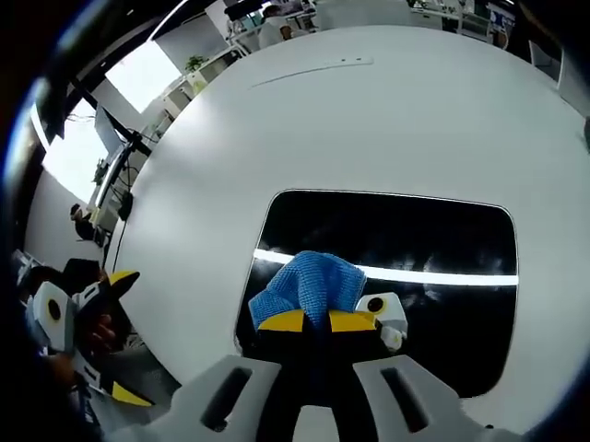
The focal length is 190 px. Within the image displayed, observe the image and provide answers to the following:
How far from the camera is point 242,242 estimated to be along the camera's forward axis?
188 mm

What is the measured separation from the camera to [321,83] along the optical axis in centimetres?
28.0

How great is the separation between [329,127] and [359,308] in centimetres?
20.2

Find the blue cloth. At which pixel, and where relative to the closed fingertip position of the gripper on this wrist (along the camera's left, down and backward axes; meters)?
(309, 287), offset (0.010, -0.020, 0.025)

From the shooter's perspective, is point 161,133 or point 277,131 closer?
point 277,131

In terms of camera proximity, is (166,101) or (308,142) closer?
(308,142)

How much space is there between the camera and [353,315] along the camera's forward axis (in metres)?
0.093

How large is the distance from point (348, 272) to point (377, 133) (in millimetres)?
162

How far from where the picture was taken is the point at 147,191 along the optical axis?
1.192 ft

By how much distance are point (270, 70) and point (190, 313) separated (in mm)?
584

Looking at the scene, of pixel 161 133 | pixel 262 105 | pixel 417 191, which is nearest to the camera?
pixel 417 191

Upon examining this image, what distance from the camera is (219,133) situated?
1.040ft

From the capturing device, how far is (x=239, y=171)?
0.237 m

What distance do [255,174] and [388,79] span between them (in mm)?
265

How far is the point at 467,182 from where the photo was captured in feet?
0.434

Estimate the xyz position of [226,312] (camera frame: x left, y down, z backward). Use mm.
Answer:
(78, 87, -162)

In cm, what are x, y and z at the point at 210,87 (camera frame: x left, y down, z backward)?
(41.5, -59.4, -61.0)

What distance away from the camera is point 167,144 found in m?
0.459
